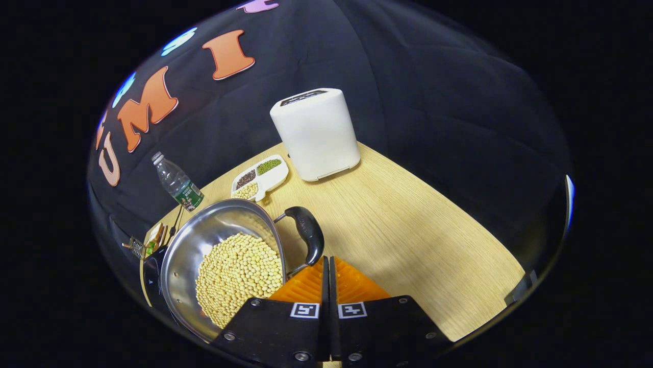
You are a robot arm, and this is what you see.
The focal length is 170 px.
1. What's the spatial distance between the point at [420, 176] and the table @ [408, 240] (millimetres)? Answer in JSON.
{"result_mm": 633}
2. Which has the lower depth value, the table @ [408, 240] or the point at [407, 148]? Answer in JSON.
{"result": "table @ [408, 240]"}
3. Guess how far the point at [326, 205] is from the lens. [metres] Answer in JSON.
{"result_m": 0.249}
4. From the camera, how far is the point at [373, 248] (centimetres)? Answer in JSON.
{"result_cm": 17.5}
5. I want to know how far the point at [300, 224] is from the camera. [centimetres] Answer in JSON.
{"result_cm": 13.0}
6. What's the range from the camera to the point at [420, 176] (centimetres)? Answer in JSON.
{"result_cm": 68.3}
